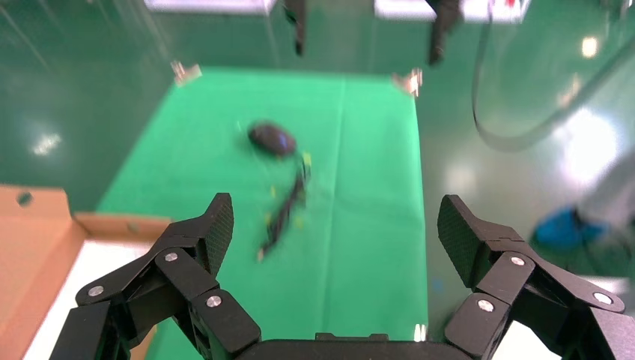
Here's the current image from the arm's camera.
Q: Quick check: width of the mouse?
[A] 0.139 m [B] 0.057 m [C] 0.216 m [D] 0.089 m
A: [B] 0.057 m
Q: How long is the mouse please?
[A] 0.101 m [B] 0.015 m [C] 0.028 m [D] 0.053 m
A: [A] 0.101 m
